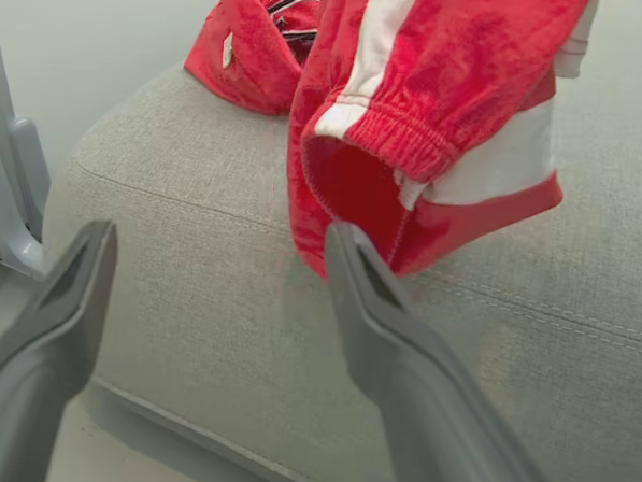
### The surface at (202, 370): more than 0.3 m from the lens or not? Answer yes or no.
Yes

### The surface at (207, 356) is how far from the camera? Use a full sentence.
The distance from the camera to the surface at (207, 356) is 0.418 m.

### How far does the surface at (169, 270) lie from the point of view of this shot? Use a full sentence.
From the lens, the surface at (169, 270) is about 0.394 m away.

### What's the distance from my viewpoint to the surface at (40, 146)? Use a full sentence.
The camera sees the surface at (40, 146) at a depth of 0.660 m.

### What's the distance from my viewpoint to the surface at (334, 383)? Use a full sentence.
The surface at (334, 383) appears at a camera distance of 0.385 m.

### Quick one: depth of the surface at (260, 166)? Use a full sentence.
In camera coordinates, the surface at (260, 166) has a depth of 0.377 m.

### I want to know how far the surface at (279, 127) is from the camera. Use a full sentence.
The camera sees the surface at (279, 127) at a depth of 0.397 m.

